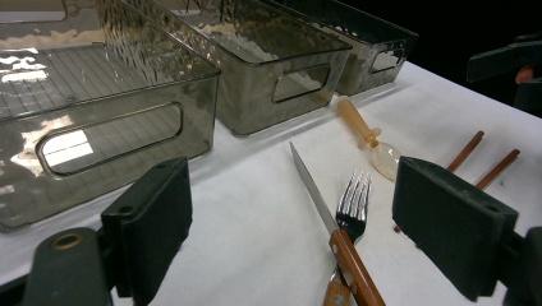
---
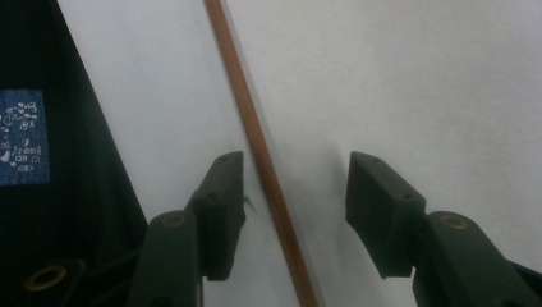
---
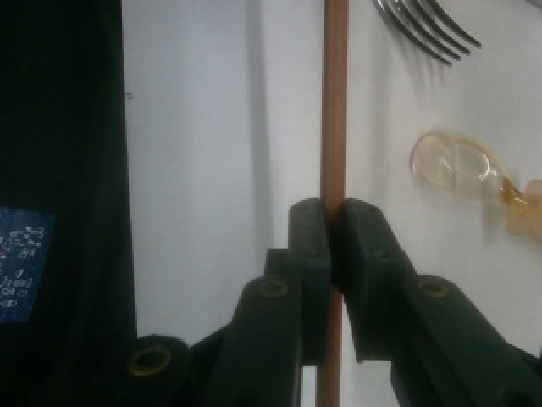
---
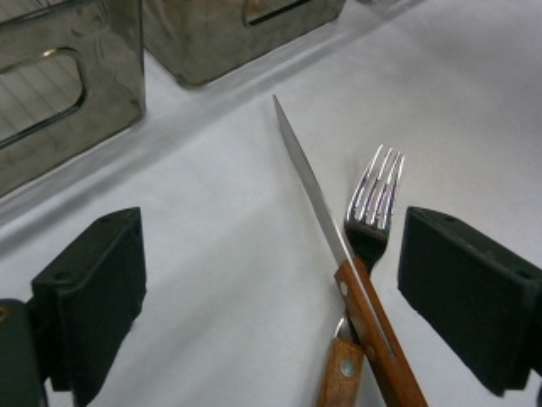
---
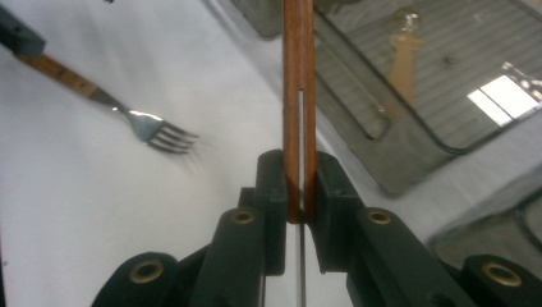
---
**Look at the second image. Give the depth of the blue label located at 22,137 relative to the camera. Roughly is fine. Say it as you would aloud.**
one hundred forty-three millimetres

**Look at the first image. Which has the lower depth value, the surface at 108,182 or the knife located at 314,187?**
the surface at 108,182

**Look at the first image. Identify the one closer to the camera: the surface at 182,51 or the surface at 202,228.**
the surface at 202,228

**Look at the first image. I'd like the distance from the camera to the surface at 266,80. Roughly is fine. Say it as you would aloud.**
two hundred thirty-nine millimetres

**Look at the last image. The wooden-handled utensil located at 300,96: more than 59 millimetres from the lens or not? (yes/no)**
yes

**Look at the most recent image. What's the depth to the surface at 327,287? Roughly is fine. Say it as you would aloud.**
one hundred seventy millimetres

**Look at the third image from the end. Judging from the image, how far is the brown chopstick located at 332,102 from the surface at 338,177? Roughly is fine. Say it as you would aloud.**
nineteen millimetres

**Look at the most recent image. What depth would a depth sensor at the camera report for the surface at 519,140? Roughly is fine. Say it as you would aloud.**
two hundred fourteen millimetres

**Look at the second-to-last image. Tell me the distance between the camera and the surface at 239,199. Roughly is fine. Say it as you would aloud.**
one hundred eighty-three millimetres

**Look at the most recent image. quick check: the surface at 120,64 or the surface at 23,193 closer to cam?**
the surface at 23,193

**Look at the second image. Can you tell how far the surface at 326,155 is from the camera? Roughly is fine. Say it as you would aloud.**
one hundred eighteen millimetres

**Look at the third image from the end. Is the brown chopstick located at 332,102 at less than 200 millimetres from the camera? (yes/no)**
yes

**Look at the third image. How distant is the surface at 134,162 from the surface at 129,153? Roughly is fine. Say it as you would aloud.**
four millimetres

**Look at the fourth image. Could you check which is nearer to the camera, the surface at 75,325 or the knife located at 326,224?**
the surface at 75,325

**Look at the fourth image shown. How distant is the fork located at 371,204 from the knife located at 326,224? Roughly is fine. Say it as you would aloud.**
thirty-four millimetres

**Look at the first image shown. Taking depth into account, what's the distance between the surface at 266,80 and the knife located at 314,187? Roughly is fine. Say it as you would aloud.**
one hundred one millimetres

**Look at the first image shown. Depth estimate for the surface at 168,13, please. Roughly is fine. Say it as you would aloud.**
two hundred eighty-four millimetres

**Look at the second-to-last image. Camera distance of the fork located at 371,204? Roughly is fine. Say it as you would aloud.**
two hundred two millimetres

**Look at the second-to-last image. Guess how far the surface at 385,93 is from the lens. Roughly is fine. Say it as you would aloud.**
two hundred fifty-two millimetres

